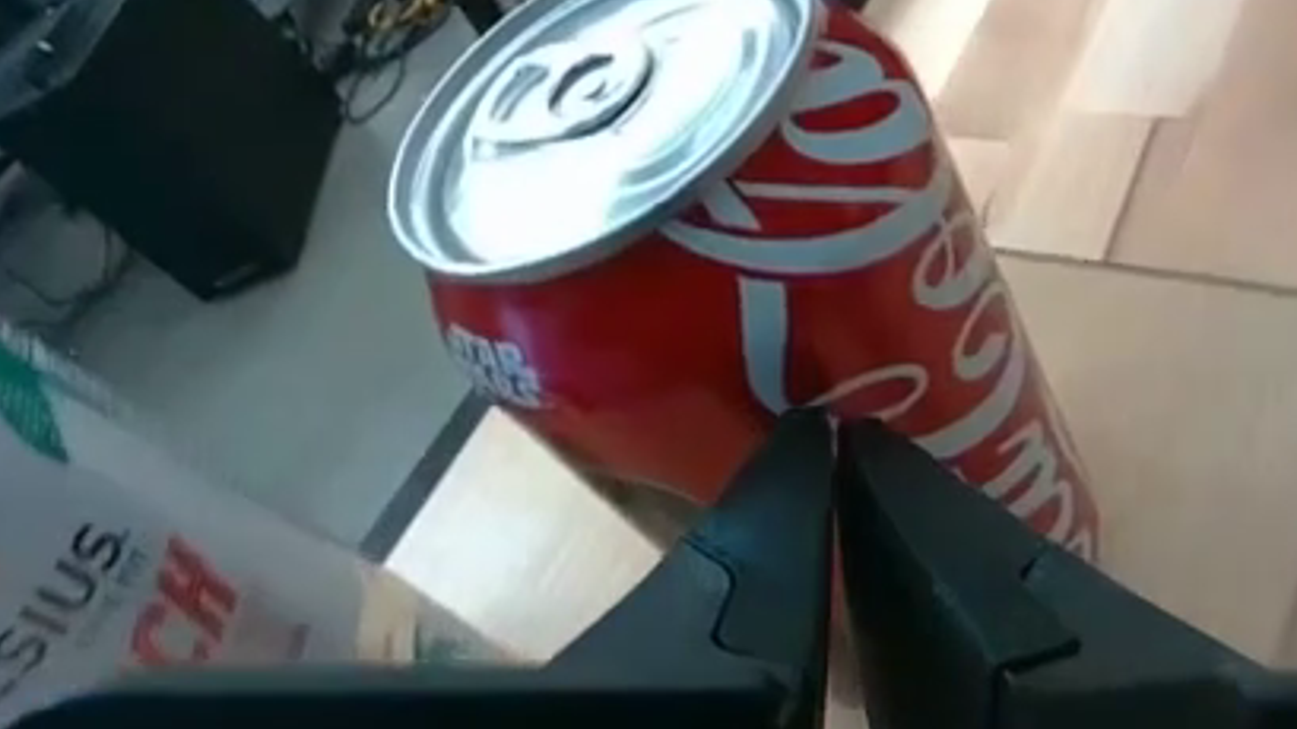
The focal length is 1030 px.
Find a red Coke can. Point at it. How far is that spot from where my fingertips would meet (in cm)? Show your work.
Where the fingertips would meet: at (833, 455), depth ≈ 11.0 cm
Red Coke can: at (683, 217), depth ≈ 10.0 cm
Ahead = object depth - fingertip depth = 10.0 - 11.0 = -1.0 cm
Right of the fingertips ≈ -1.5 cm
Down from the fingertips ≈ -2.5 cm
Total distance = √(ahead² + right² + down²) = √((-1.0)² + (-1.5)² + (-2.5)²) = 3.1 cm
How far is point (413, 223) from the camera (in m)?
0.11
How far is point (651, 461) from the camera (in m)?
0.11
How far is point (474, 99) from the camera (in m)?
0.12
